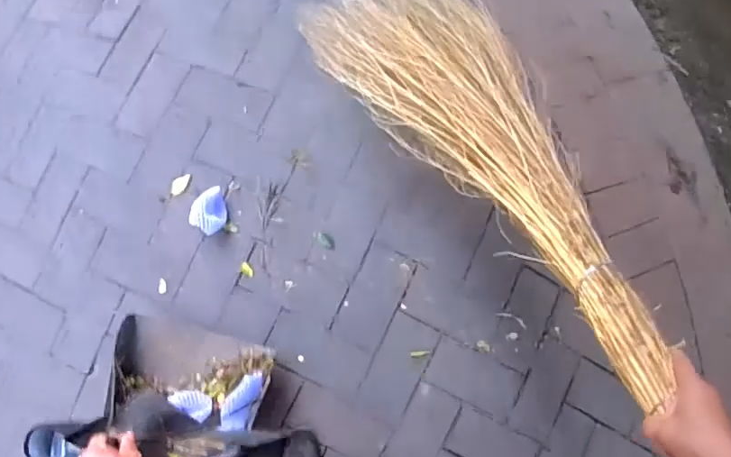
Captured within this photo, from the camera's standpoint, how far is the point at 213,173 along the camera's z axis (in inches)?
51.10

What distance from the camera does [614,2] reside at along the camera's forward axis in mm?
1515

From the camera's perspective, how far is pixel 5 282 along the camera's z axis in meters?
1.194

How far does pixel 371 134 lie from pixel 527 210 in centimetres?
71.3

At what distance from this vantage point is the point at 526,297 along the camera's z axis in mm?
1317

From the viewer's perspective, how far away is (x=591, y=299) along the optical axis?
1.946 ft

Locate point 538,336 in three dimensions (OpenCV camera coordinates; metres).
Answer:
(0.428, 0.237, 1.294)

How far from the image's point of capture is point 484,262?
4.319 ft

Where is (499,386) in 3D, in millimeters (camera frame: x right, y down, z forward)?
(333, 356, 1269)

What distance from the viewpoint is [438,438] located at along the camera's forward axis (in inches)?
47.71

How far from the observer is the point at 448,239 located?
1331 mm

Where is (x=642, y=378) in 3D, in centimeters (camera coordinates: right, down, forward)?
(29.5, 13.2, 51.0)

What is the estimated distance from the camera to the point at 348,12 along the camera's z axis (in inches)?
43.53

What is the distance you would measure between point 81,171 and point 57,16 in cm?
52.9
